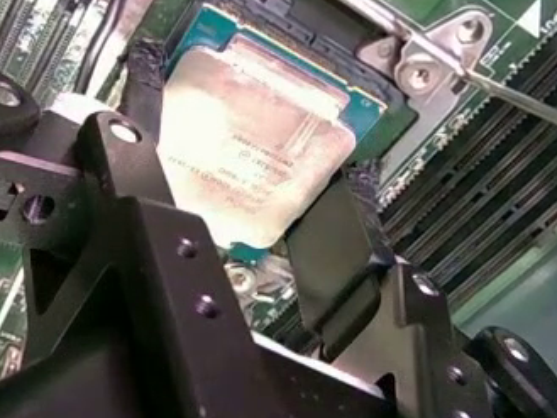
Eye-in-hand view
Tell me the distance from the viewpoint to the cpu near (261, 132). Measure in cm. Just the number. 14.4
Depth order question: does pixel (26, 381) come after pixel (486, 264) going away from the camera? No
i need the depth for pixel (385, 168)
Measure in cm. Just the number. 16.7
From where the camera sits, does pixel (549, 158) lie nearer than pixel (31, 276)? No
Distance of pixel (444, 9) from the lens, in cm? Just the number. 14.6
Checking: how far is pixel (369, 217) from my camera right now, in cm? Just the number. 14.1
